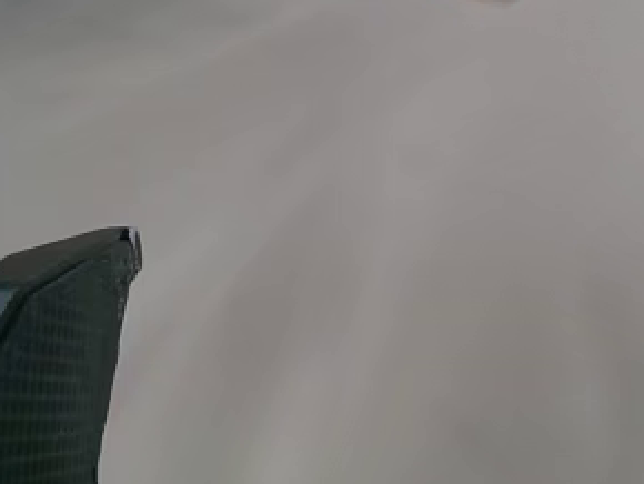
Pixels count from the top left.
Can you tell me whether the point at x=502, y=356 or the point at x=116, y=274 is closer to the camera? The point at x=116, y=274
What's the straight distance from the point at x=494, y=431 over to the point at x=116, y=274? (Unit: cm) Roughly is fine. 9 centimetres
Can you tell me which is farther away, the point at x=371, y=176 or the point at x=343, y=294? The point at x=371, y=176
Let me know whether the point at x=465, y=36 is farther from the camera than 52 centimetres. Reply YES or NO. NO
